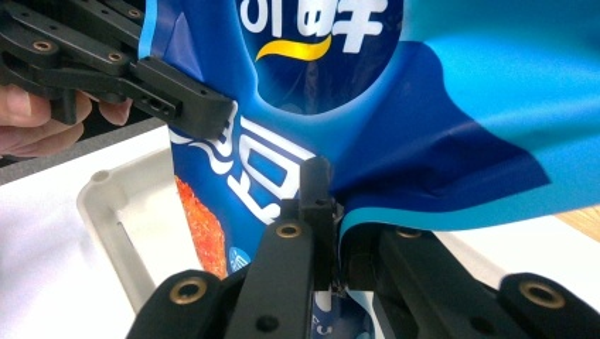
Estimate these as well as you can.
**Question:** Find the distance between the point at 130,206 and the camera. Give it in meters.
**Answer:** It's 0.281 meters away.

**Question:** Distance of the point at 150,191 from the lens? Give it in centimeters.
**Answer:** About 29.2 centimeters.

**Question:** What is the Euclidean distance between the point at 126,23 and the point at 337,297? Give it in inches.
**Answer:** I'd say 6.1 inches.

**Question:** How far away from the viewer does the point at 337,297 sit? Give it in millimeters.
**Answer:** Its depth is about 90 millimeters.

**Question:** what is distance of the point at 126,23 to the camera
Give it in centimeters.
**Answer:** It's about 14.7 centimeters away.

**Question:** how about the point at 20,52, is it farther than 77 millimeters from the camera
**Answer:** Yes

